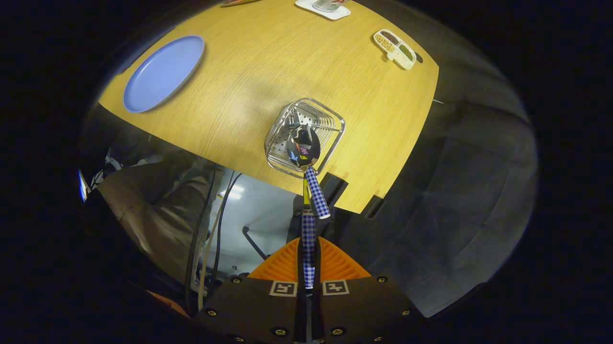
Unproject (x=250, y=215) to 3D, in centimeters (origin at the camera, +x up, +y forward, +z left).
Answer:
(-40.8, 119.4, 46.6)

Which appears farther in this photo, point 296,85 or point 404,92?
point 404,92

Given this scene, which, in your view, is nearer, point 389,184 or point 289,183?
point 289,183

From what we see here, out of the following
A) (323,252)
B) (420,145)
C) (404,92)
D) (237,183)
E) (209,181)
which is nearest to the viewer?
(323,252)

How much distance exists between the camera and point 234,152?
0.843 feet

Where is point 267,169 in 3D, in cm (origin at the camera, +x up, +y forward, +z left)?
(0.6, 28.9, 7.4)

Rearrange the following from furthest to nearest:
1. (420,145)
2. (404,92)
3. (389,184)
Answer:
(420,145) → (389,184) → (404,92)

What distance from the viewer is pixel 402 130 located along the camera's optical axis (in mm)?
351

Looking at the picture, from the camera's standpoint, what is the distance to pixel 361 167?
1.166 ft

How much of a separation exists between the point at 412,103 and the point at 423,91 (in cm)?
9.6

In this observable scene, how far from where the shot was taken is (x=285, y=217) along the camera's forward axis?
131.7cm

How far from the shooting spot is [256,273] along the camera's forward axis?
0.075m

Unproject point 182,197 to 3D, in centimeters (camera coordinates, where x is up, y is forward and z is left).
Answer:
(-9.6, 42.0, 44.0)

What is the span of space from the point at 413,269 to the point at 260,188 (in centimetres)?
116.7

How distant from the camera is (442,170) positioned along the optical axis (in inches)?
19.00

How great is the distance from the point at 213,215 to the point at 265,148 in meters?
1.163

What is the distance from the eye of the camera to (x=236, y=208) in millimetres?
1135

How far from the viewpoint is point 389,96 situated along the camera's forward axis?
30.2cm

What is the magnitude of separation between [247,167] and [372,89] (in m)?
0.325

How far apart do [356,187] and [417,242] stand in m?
0.505

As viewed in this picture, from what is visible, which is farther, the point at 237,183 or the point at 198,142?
the point at 237,183

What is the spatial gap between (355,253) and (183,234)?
3.017 ft

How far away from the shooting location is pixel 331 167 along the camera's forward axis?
1.082 ft
